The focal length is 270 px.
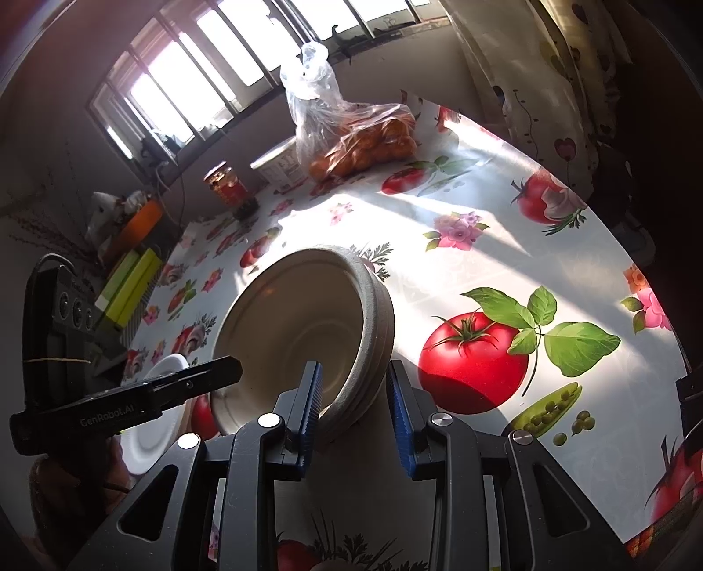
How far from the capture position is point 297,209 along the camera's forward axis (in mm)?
430

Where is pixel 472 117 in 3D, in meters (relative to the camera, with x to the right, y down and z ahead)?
(0.325, -0.481, 0.548)

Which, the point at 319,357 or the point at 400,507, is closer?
the point at 400,507

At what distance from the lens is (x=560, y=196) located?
16.8 centimetres

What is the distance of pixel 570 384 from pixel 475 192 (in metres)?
0.204

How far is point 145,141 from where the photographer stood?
0.613m

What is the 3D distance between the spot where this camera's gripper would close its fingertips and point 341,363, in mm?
44

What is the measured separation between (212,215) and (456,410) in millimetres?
889

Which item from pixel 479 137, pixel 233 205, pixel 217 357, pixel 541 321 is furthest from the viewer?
pixel 233 205

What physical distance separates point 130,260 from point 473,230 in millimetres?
908

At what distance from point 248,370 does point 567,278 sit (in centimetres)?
23.6

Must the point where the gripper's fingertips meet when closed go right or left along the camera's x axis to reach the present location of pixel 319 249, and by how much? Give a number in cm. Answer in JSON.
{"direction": "left", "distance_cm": 2.1}

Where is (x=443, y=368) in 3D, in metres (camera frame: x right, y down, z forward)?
(0.057, 0.043, 0.155)

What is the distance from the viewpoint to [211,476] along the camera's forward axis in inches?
2.42

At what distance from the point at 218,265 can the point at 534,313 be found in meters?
0.487

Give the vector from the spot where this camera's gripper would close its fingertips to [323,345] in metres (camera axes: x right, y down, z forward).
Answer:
(-0.020, -0.004, 0.056)

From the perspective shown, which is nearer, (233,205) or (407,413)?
(407,413)

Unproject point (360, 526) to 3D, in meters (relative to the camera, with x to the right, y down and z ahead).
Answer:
(0.005, 0.130, 0.114)

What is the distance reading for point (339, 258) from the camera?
0.509 ft

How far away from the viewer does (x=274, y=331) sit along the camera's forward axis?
0.198 m

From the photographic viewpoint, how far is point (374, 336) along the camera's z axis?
0.114 m

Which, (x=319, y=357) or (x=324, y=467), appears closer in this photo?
(x=324, y=467)

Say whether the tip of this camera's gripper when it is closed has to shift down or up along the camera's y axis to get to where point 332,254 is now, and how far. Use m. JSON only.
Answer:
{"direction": "up", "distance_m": 0.062}

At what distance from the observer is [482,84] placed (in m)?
0.444

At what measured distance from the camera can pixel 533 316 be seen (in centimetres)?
14.2

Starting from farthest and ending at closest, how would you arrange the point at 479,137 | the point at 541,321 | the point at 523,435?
1. the point at 479,137
2. the point at 541,321
3. the point at 523,435

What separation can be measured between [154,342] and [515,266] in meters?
0.580
